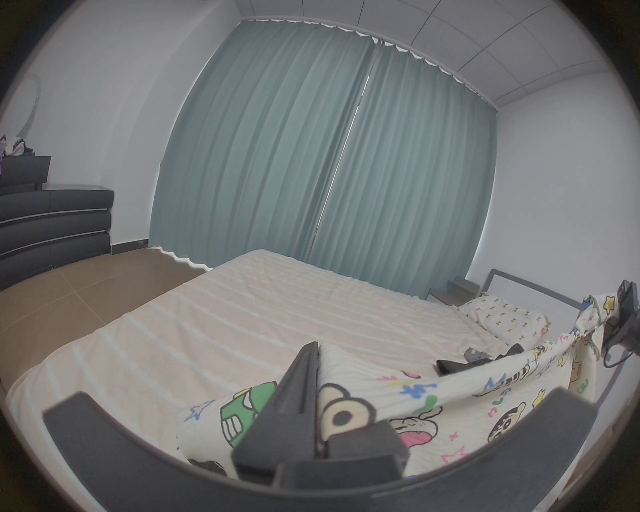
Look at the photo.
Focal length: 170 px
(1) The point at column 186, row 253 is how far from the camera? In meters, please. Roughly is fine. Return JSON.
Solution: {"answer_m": 1.45}
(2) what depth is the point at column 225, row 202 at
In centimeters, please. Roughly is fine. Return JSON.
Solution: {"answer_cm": 133}
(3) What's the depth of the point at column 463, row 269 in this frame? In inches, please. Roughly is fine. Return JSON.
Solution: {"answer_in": 59}
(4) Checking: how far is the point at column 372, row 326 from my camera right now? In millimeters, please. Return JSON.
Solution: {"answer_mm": 591}
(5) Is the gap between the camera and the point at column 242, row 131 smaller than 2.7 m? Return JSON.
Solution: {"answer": true}
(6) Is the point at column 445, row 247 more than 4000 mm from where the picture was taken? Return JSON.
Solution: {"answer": false}
